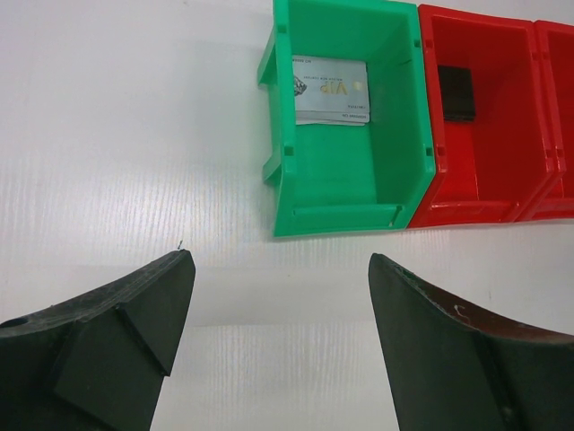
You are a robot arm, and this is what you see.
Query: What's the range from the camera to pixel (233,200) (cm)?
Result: 30.3 centimeters
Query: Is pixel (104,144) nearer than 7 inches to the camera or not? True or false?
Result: false
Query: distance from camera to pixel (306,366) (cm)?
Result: 30.4 centimeters
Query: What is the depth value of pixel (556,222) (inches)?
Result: 15.3 inches
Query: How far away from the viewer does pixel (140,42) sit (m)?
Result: 0.298 meters
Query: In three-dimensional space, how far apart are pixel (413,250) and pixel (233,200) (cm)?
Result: 18.0 centimeters
